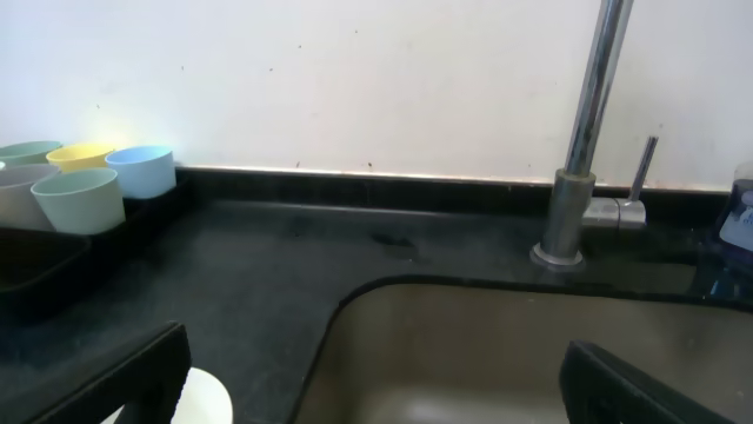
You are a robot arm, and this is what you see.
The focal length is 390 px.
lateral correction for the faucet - Right
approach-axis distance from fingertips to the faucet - 27.5 centimeters
